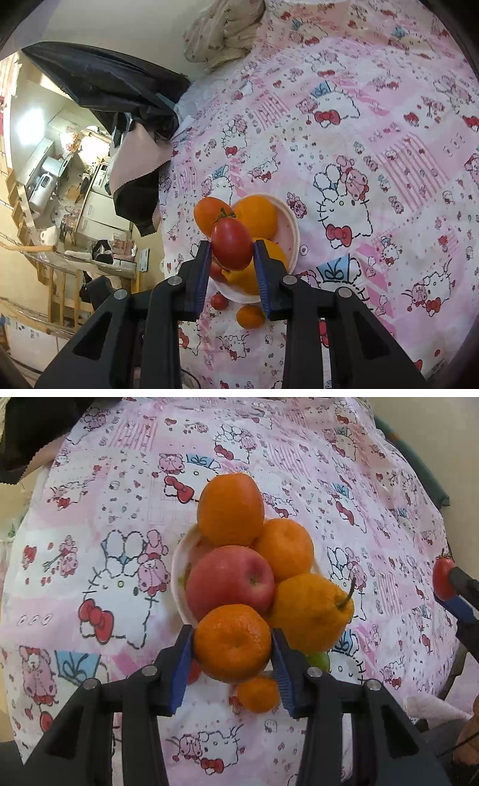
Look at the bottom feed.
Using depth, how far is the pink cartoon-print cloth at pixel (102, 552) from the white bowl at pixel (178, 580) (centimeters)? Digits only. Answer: 9.8
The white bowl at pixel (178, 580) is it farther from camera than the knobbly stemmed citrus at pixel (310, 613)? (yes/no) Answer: yes
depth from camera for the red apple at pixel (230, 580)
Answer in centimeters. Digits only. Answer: 16.6
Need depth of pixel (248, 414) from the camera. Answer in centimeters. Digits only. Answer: 43.8
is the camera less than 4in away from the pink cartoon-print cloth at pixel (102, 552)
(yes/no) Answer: no
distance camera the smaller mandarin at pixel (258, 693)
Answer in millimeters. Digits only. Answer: 175
